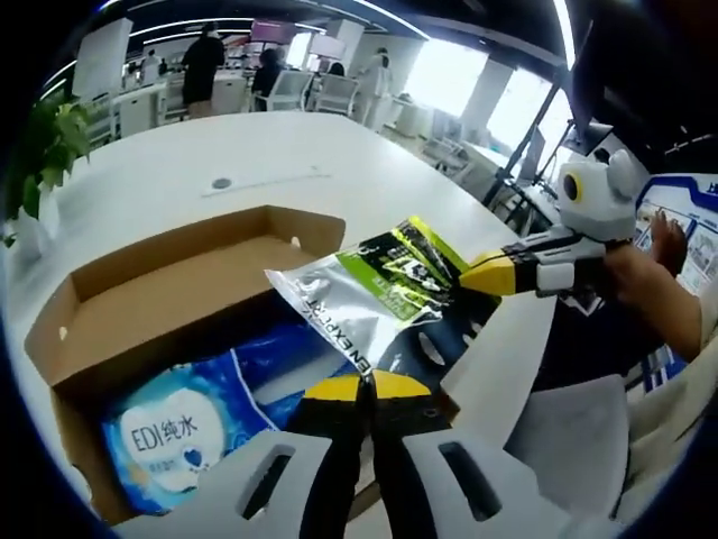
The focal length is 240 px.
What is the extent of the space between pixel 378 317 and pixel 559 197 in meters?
0.20

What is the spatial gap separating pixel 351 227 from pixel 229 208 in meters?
0.21

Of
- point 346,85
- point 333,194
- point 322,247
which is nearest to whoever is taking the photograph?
point 322,247

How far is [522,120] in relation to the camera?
10.057 feet

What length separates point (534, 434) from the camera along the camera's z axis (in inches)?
7.72

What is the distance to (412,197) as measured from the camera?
54.2 cm

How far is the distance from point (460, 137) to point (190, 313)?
3.62 metres

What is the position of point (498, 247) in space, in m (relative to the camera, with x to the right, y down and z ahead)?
(0.326, -0.050, 0.525)

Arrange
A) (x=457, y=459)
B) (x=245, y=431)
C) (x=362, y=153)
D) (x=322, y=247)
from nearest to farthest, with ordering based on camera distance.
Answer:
(x=457, y=459), (x=245, y=431), (x=322, y=247), (x=362, y=153)

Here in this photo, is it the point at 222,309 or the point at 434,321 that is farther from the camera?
the point at 434,321

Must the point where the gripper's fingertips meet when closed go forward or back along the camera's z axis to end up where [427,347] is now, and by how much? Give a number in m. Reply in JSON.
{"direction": "forward", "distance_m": 0.019}

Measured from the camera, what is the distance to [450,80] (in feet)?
11.62

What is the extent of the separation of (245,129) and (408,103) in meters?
4.27

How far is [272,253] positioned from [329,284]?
11.7 centimetres

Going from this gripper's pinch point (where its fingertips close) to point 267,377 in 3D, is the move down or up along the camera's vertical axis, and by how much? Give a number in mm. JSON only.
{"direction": "down", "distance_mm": 29}

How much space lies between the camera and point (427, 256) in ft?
0.64

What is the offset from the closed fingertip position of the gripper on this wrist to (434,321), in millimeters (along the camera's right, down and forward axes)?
(49, -13, 33)

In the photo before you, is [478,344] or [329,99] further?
[329,99]

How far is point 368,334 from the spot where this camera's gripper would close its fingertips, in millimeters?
16

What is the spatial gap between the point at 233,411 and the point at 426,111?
501.8cm

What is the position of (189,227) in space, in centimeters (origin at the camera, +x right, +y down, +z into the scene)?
(-20.6, -4.6, 21.4)

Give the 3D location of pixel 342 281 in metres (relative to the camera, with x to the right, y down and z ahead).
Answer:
(-0.016, 0.009, 0.152)

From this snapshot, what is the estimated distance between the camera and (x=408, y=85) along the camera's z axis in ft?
13.16

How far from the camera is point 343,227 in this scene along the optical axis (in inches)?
7.74

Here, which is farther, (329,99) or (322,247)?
(329,99)

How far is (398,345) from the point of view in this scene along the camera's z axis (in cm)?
13.7

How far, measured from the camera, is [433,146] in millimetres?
2554
